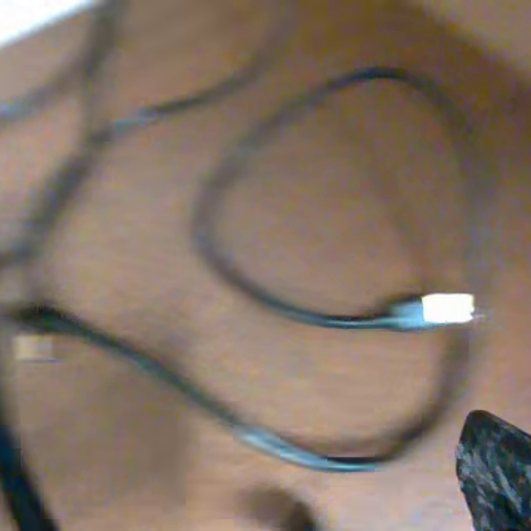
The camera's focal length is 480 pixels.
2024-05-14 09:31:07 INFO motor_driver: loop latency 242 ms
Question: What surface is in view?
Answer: A plain brown surface, possibly wood

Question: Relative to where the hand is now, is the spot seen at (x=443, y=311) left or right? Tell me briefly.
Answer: It's right for the spot seen at (x=443, y=311).

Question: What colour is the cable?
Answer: Black or dark grey

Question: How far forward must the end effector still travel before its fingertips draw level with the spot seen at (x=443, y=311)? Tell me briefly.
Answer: 13.1 cm from the fingertips.

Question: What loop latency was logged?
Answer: The logged loop latency was 242 ms.

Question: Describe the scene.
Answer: A dark cable lies in loose curves across a brown surface, with one end looping round to a bright, whitish connector. More dark cable runs along the left side, and a dark, speckled object pokes in at the lower right. The picture is quite blurry.

